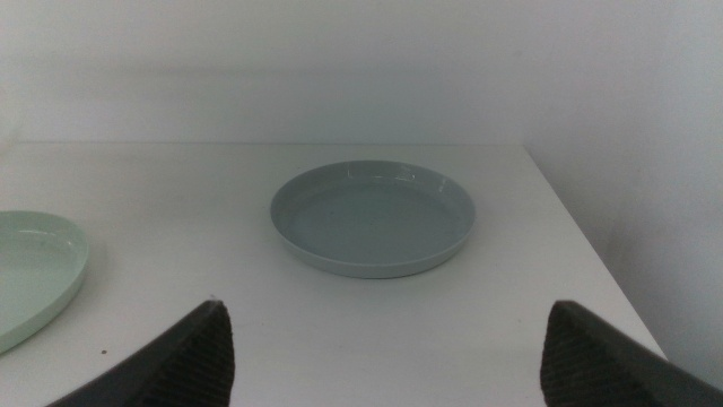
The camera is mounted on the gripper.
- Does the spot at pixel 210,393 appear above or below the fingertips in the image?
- Below.
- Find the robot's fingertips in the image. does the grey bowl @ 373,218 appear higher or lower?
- Higher.
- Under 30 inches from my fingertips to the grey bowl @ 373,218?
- Yes.
